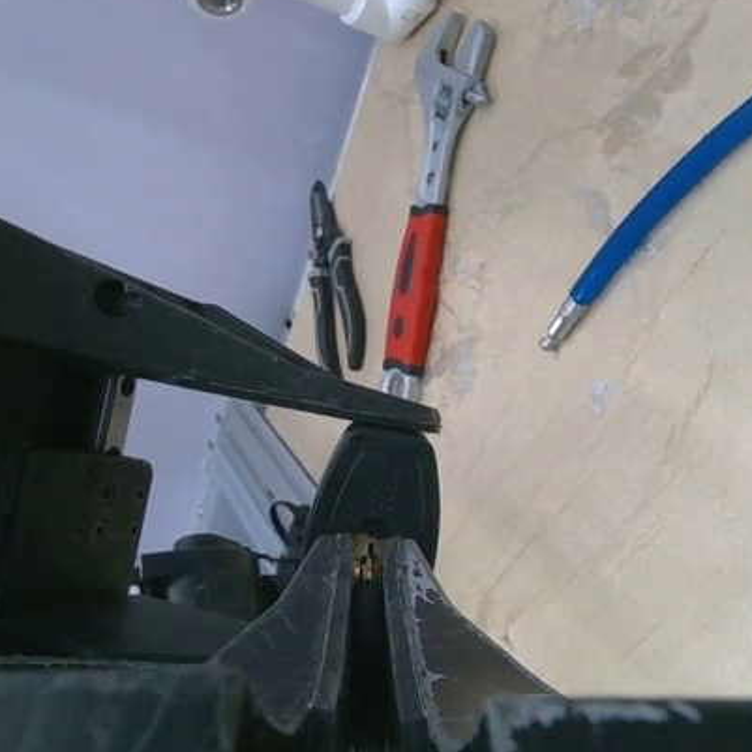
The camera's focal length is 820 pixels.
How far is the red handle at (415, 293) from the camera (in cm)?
51.2
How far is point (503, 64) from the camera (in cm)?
48.4
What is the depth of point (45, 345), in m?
0.16
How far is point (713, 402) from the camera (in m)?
0.34
